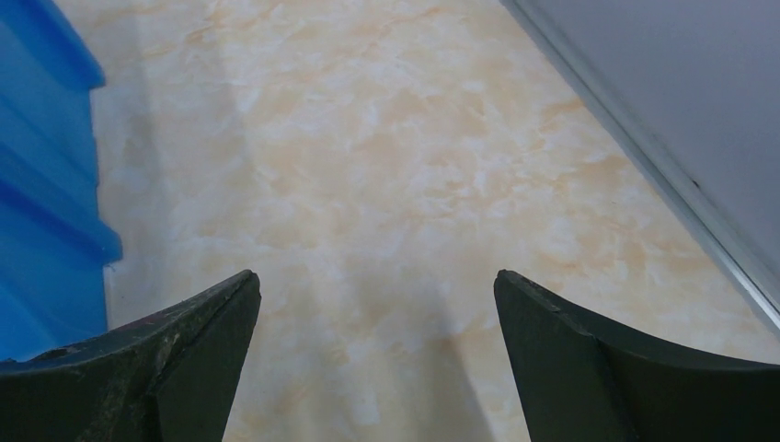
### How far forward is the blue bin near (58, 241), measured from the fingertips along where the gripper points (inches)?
0.9 inches

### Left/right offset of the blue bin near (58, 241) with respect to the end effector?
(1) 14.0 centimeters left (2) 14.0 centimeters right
1

